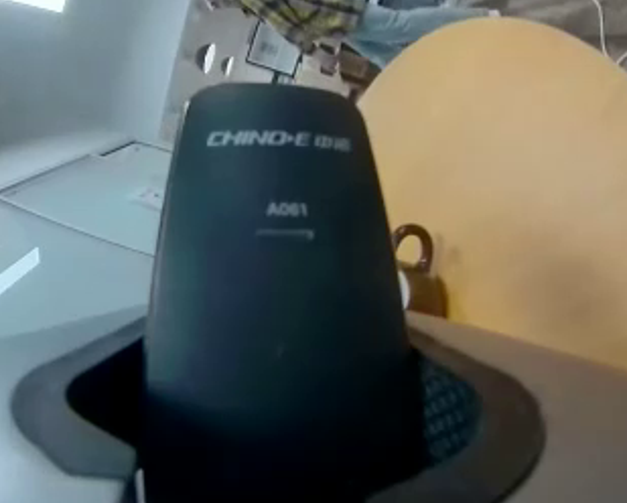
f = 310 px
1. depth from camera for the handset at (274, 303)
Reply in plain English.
Its depth is about 95 mm.
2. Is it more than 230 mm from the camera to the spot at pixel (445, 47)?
Yes
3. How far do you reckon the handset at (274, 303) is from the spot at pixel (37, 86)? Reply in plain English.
About 3666 mm.
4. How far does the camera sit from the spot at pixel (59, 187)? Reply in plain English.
I'd say 1537 mm.
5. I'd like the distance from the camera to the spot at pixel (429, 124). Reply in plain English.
It's roughly 358 mm from the lens.
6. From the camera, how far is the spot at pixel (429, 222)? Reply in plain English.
336 mm, roughly.
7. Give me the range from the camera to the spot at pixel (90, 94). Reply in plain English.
Maybe 2600 mm.
